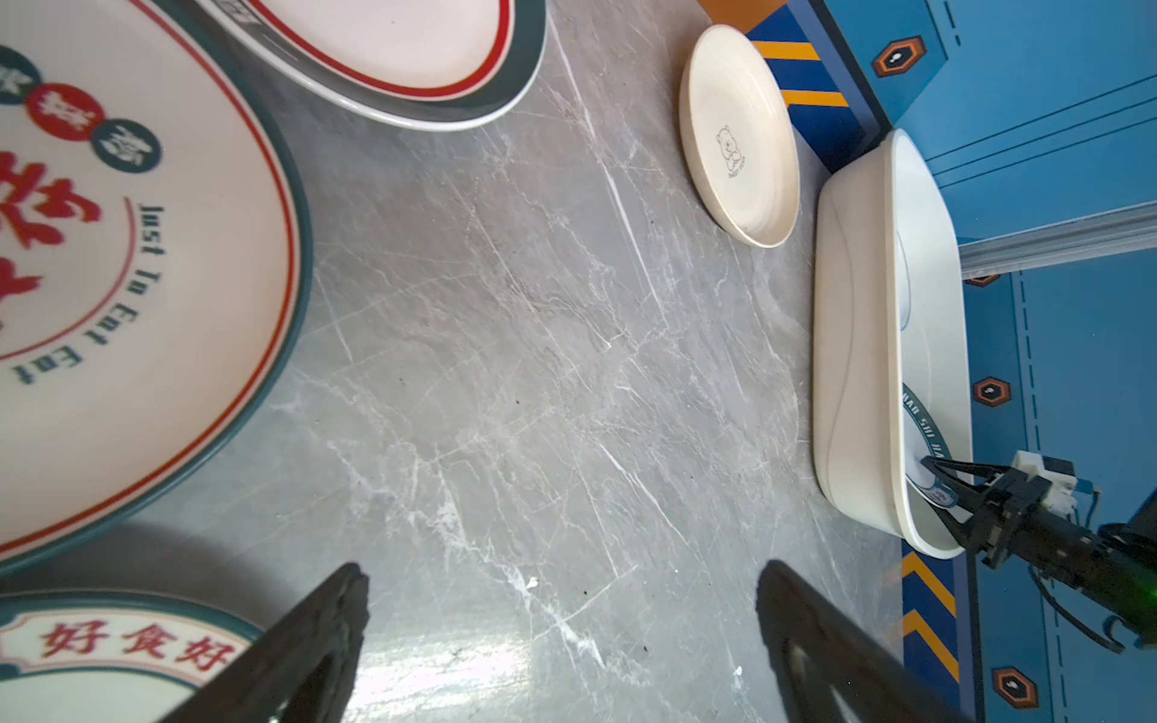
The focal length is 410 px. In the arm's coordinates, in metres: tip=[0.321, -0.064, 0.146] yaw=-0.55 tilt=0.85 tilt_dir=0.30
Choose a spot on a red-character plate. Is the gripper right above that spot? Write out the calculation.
Red-character plate: pixel (102, 656)
Where the gripper would land: (396, 496)
Offset right in the image: about -0.093 m
Offset up in the image: about -0.036 m
Image right, in the arm's axes = (cos(yaw), sin(yaw)) = (cos(-0.55), sin(-0.55)) = (0.853, -0.523)
Image up, in the arm's axes = (-sin(yaw), cos(yaw)) = (0.523, 0.853)
Move = offset right * image right + offset up * image up = -0.093 * (0.853, -0.523) + (-0.036) * (0.523, 0.853) = (-0.098, 0.018) m
Goal = tip + move = (0.321, -0.064) + (-0.098, 0.018) = (0.223, -0.046) m
Length of the move = sqrt((-0.098)^2 + 0.018^2) = 0.100 m
Lined up (within 0.02 m)? 0.100 >= 0.02, so no
